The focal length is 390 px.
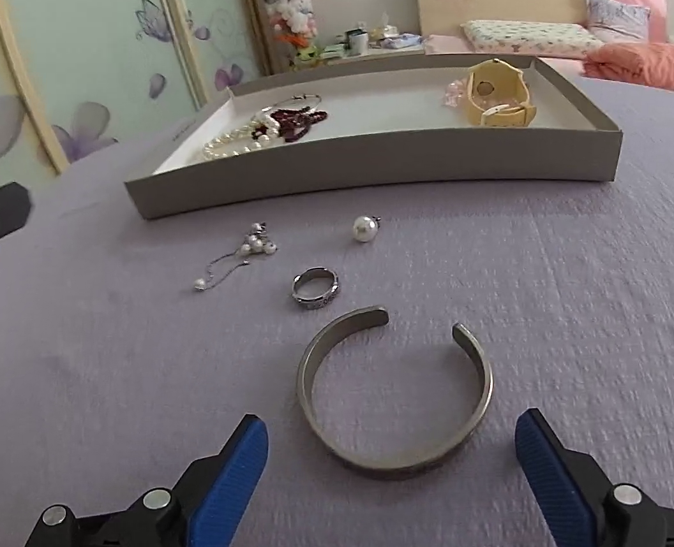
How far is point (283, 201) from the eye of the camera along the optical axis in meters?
0.242

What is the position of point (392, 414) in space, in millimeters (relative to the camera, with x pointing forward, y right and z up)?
(126, 18, -48)

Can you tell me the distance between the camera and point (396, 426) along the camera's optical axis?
0.404 feet

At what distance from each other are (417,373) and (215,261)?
131 mm

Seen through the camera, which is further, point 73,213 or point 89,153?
point 89,153

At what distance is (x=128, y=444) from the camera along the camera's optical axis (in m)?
0.139

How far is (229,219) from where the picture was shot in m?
0.244

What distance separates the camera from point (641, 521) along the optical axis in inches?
1.84

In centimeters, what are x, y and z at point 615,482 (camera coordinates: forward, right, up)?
(8.7, 8.6, -6.4)

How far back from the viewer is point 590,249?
0.527ft

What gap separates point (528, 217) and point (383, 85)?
250 millimetres

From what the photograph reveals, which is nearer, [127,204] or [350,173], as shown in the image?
[350,173]

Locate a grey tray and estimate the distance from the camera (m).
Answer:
(366, 172), 0.224 m

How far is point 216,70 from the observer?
5.080ft

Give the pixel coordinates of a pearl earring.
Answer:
(364, 228)

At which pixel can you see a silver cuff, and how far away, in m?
(394, 395), 0.132 m

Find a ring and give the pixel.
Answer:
[316, 286]

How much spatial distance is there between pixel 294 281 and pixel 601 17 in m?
2.331

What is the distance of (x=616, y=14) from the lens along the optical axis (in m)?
1.367

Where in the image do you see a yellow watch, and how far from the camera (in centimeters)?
(497, 91), 28.1 centimeters

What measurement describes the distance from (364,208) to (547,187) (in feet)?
0.354

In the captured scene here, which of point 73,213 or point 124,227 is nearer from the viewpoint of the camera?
point 124,227
